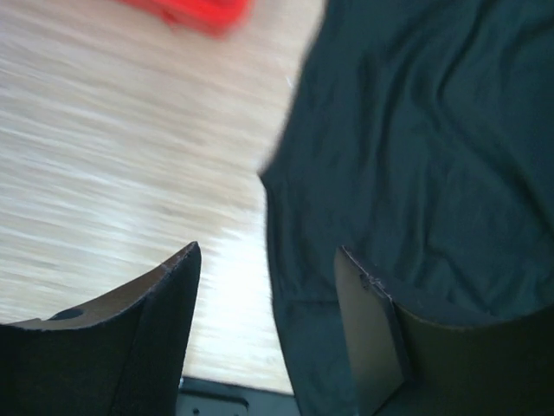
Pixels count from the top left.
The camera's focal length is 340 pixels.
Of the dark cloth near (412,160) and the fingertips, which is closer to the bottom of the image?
The fingertips.
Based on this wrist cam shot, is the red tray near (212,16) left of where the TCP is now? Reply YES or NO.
YES.
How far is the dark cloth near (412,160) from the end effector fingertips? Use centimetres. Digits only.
24.4
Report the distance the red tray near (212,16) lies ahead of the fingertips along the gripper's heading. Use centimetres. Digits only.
16.1
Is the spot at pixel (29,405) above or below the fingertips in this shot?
Below.
